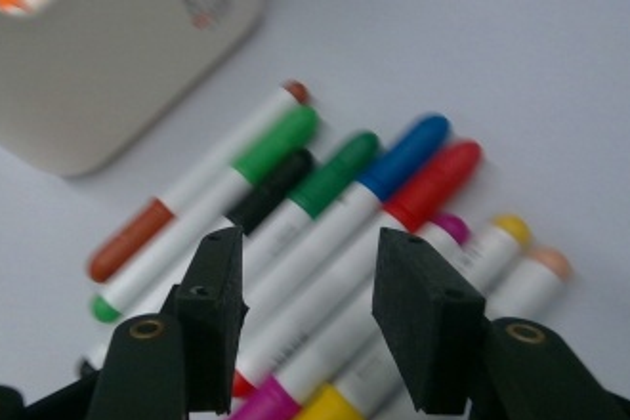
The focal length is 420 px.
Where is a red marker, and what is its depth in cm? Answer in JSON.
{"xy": [398, 216], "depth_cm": 15.7}
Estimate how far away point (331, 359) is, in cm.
14.4
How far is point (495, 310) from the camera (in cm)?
13.6
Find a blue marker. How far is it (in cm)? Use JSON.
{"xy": [380, 172], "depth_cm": 16.5}
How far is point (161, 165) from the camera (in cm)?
21.6
